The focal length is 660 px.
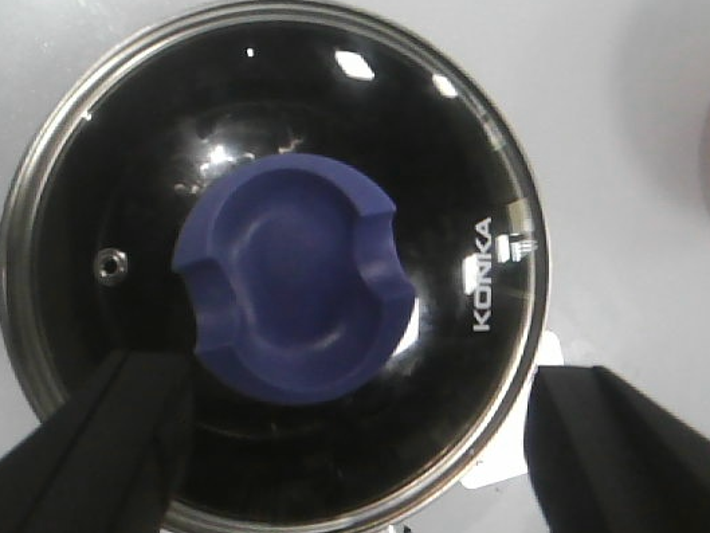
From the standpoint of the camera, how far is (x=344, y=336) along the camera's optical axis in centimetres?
16.7

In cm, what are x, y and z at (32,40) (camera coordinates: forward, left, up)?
(28.4, 13.8, 9.7)

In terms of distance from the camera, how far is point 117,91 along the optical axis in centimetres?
20.2

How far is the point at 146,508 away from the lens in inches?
3.37

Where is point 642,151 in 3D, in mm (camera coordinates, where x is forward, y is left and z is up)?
(323, -141, 57)

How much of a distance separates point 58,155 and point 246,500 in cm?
12.1

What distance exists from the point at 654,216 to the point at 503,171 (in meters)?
0.146

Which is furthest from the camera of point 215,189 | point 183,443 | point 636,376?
point 636,376

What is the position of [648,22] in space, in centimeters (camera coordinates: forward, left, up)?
(32.2, -14.4, 11.9)

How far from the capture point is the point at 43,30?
11.19 inches

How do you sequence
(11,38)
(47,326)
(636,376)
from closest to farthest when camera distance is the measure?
1. (47,326)
2. (11,38)
3. (636,376)

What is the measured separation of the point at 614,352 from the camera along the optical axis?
0.324 m

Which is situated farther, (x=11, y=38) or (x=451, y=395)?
(x=11, y=38)

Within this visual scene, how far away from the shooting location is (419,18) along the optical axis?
1.008 ft

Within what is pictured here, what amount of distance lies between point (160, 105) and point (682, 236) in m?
0.257

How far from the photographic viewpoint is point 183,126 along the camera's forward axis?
215mm

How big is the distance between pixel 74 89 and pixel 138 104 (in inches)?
0.74

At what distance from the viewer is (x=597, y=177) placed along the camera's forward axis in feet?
1.051

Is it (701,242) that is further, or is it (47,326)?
(701,242)

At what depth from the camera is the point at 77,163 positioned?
0.670ft

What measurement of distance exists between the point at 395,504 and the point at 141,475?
14.8cm

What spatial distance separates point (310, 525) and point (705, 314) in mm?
231

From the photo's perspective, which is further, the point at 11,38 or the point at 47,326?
the point at 11,38
